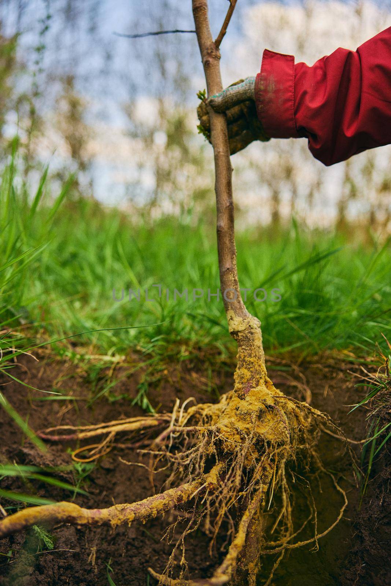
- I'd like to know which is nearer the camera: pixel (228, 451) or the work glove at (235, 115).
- Closer: pixel (228, 451)
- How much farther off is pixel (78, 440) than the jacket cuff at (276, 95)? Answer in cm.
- Just about 10.6 cm.
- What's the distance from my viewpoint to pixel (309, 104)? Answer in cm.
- The depth is 57.1 cm.
